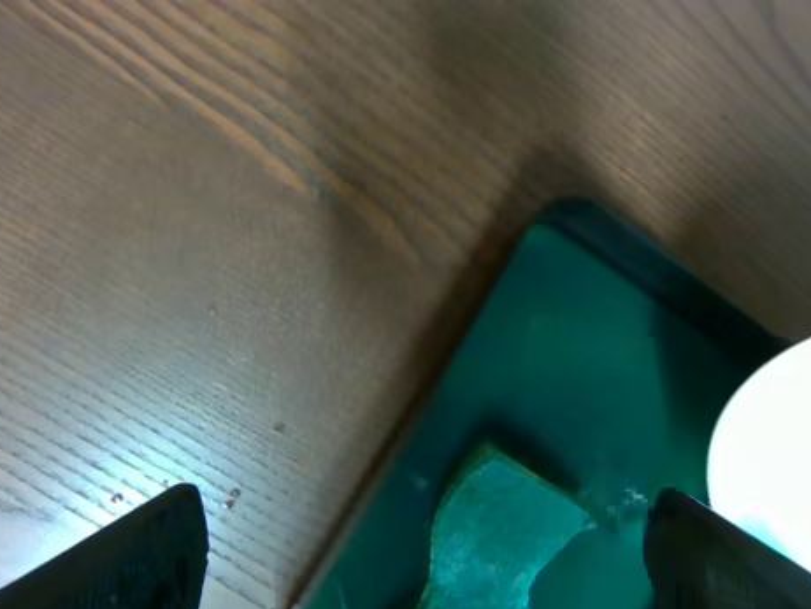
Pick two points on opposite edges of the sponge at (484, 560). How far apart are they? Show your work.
Actual size: about 5.7 cm
Edge pixels: (432, 526), (529, 589)
Size in pixels = sqrt((529 - 432)^2 + (589 - 526)^2) = 116 px
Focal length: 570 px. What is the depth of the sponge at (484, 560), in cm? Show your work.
Distance = focal length * actual size / size in pixels = 570 * 5.7 / 116 = 28.0 cm
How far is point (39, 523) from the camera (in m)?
0.246
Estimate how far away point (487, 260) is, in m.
0.298
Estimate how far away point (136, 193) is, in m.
0.258
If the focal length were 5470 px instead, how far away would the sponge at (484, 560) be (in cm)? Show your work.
Distance = focal length * actual size / size in pixels = 5470 * 5.7 / 116 = 268.8 cm
